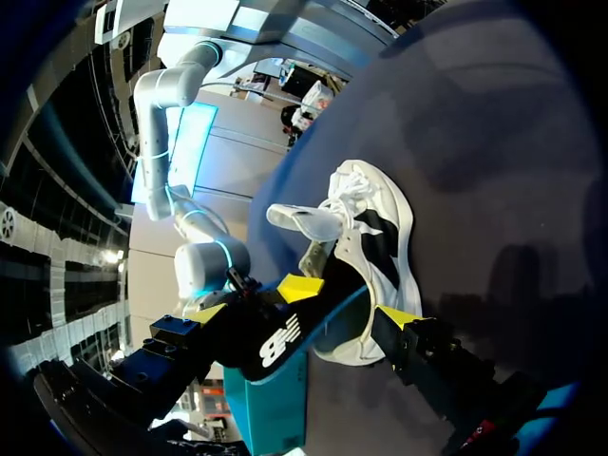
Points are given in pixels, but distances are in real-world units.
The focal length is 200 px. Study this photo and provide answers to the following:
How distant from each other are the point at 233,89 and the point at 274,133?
1095 mm

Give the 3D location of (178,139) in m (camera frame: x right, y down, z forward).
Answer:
(-1.153, -0.870, 1.460)

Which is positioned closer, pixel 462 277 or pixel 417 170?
pixel 462 277

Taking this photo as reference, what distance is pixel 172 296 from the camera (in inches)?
72.12

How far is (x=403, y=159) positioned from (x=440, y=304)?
0.683 feet

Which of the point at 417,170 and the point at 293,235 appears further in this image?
the point at 293,235

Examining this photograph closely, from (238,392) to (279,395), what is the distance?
400 millimetres

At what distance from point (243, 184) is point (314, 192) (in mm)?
2014

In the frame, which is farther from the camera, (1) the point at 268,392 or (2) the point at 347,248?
(1) the point at 268,392

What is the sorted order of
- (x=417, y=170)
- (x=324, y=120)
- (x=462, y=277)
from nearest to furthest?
(x=462, y=277)
(x=417, y=170)
(x=324, y=120)

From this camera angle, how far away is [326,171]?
45.0 centimetres

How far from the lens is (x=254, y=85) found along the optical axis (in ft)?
7.88

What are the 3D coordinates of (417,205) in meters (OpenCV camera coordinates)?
(0.151, -0.036, 0.232)

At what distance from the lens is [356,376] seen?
0.25m

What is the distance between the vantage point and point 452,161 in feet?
0.61

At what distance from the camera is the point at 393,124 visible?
0.28 metres

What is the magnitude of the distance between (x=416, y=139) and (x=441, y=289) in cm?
20.9

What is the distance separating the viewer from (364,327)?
0.571 ft

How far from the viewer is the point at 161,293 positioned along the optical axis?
1768mm

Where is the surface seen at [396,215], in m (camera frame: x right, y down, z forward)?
(0.116, -0.022, 0.228)

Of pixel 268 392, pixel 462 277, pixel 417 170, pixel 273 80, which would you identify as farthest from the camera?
pixel 273 80

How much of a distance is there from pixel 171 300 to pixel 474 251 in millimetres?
2464

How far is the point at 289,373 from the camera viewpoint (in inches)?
13.92
